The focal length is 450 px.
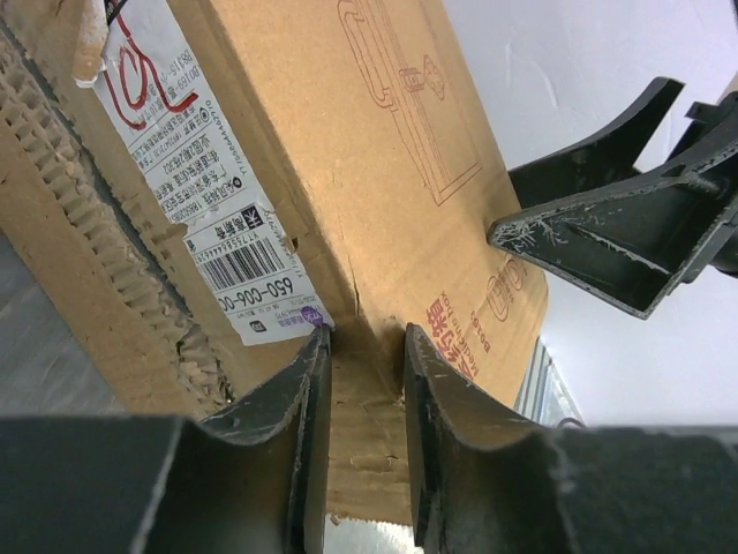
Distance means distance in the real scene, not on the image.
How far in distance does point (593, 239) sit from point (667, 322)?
58.4cm

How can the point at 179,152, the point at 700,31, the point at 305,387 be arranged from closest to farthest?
the point at 305,387
the point at 179,152
the point at 700,31

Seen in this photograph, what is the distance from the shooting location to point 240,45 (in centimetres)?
11.6

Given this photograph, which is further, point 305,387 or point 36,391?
point 36,391

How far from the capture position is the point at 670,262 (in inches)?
7.82

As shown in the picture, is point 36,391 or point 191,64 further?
point 36,391

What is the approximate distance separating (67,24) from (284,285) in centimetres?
10.4

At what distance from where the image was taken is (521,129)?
59.0 cm

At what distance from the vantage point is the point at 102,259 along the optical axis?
0.597 ft

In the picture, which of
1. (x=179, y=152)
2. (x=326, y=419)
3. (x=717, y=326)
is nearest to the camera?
(x=326, y=419)

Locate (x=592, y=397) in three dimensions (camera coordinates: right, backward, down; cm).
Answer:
(39.4, -82.1, 21.8)

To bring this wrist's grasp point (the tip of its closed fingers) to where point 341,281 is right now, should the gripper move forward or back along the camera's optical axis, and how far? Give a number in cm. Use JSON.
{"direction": "back", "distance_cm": 1.9}

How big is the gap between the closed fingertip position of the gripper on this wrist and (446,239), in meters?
0.058

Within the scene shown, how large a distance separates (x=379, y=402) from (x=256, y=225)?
0.220 ft

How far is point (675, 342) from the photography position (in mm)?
688

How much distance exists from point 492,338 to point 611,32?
47.1 centimetres

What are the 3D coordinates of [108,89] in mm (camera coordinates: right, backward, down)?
(-84, -140, -59)

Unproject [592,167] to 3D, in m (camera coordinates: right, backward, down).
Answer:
(0.129, -0.268, -0.066)

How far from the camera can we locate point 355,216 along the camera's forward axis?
13.9 centimetres

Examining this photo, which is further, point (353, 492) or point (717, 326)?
point (717, 326)

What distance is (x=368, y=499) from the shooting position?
0.171 m

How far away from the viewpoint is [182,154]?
0.446 feet

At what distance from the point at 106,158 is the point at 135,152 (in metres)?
0.017

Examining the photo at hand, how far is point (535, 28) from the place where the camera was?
52.1cm

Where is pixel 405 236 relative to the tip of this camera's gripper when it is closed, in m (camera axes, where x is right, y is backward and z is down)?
(0.013, -0.010, -0.034)

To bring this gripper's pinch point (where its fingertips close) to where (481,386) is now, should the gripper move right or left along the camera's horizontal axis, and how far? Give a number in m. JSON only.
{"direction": "right", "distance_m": 0.045}

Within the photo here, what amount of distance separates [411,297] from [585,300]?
64.0cm
